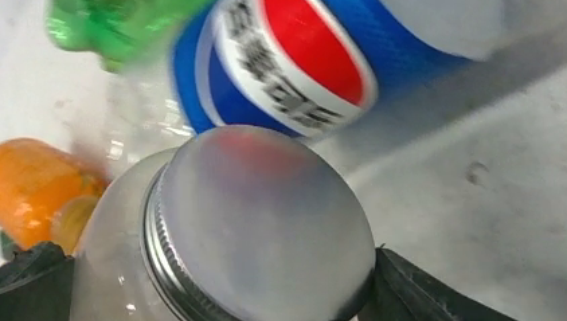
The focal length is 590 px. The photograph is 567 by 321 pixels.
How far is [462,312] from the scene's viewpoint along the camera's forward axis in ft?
0.324

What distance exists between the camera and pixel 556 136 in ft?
0.489

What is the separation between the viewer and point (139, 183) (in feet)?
0.436

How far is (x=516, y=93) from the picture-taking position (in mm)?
157

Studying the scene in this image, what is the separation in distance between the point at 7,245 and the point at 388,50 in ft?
1.158

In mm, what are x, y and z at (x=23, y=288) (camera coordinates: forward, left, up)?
(104, 49, -24)

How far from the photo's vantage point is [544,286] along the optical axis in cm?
15.1

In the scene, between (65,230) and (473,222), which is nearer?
(473,222)

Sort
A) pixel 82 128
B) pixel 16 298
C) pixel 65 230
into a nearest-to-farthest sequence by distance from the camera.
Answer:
pixel 16 298 < pixel 65 230 < pixel 82 128

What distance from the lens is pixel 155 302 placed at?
0.114m

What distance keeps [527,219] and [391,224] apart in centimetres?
4.4

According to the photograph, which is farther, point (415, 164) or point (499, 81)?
point (415, 164)

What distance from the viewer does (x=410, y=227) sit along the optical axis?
183 mm

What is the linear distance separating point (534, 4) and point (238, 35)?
0.243 ft

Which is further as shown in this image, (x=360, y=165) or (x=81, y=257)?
(x=360, y=165)

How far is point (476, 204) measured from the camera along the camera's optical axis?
166 mm

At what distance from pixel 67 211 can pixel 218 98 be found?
0.195 m

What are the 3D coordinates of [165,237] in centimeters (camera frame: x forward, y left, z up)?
(11.1, 2.3, -1.5)

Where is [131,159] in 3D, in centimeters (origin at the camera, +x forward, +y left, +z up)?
(33.6, 9.0, 0.1)

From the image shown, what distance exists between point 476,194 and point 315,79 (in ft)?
0.193

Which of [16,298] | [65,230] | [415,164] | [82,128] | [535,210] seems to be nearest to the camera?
[16,298]

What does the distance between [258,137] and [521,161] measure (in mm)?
70

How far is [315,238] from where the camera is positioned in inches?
4.89
